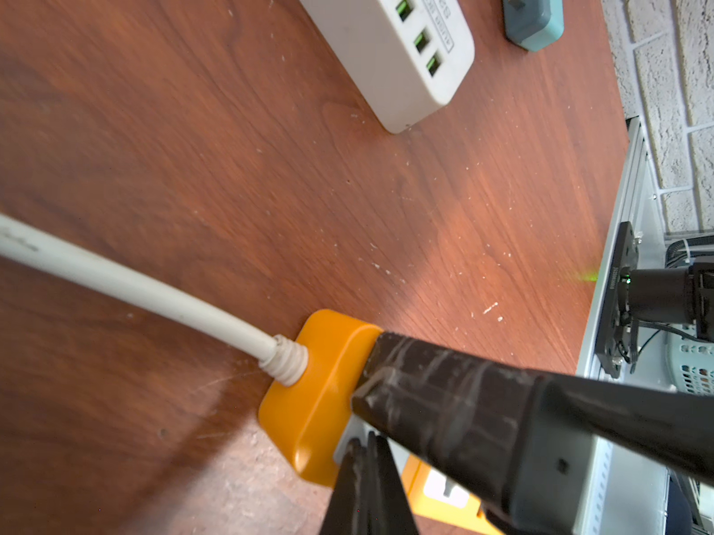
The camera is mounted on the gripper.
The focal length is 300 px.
**Question:** Judging from the image, how far is the surface at (491, 184) from the surface at (227, 380)?
**Answer:** roughly 7.2 in

**Question:** Judging from the image, how far is the surface at (242, 232) from the surface at (615, 135)?
**Answer:** roughly 19.9 in

**Question:** Judging from the image, how far is the surface at (385, 390) from the surface at (140, 120)?
**Answer:** roughly 4.0 in

**Question:** The surface at (242, 232) — depth?
**Answer:** roughly 4.1 in

